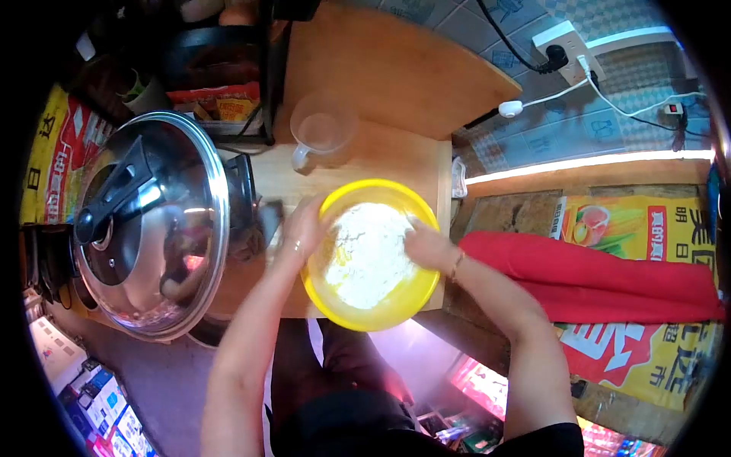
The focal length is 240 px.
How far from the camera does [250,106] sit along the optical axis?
312 mm

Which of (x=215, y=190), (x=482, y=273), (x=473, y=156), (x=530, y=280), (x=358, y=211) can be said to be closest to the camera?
(x=215, y=190)

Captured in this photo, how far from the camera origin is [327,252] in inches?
20.56

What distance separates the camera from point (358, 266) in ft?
1.810

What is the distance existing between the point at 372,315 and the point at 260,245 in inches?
11.29

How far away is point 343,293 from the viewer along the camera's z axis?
0.530 m

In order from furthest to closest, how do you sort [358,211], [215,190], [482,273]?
[358,211]
[482,273]
[215,190]

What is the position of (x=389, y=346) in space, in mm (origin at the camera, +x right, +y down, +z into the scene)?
(66, 650, 1304)

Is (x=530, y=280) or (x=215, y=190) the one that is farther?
(x=530, y=280)

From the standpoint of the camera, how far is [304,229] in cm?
36.0

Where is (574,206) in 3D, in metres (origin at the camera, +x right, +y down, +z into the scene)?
(0.491, -0.079, 0.432)

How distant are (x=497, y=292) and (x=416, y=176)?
42.6 cm

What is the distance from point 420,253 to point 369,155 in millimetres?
278

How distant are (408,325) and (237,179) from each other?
4.072ft

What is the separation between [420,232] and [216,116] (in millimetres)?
481

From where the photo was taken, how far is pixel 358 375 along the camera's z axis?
461mm

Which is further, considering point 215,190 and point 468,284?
point 468,284

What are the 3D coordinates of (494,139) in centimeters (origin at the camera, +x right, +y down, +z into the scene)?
(35.4, -30.2, 61.1)

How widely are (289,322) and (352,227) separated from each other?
1.632ft

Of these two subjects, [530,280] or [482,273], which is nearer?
[482,273]

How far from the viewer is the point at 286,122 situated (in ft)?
1.458

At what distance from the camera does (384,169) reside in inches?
24.22

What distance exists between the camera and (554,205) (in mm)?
511
